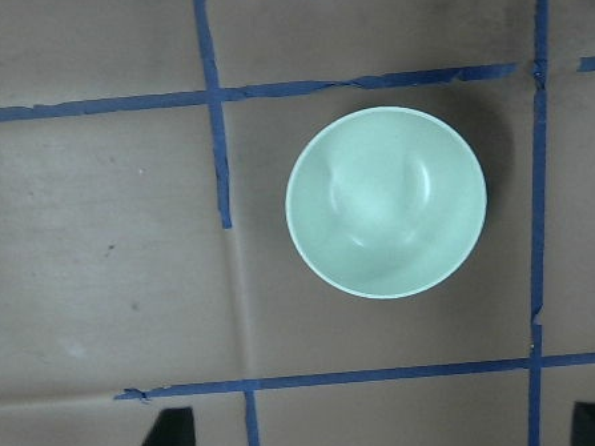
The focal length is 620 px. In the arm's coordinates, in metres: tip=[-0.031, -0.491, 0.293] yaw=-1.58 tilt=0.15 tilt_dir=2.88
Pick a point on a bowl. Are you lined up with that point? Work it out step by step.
Bowl: pixel (386, 189)
Spot straight below the gripper: (366, 184)
Offset right in the picture ≈ 0.014 m
Offset up in the picture ≈ -0.004 m
Picture right, in the arm's axes = (cos(yaw), sin(yaw)) = (cos(-1.58), sin(-1.58)) = (-0.009, -1.000)
Picture up, in the arm's axes = (-sin(yaw), cos(yaw)) = (1.000, -0.009)
Move = offset right · picture right + offset up · picture up = 0.014 · (-0.009, -1.000) + (-0.004) · (1.000, -0.009) = (-0.004, -0.014) m
New position = tip + move = (-0.031, -0.491) + (-0.004, -0.014) = (-0.035, -0.505) m
Length of the move = √((-0.004)² + (-0.014)²) = 0.015 m
Lined up (within 0.02 m)? 0.015 < 0.02, so yes
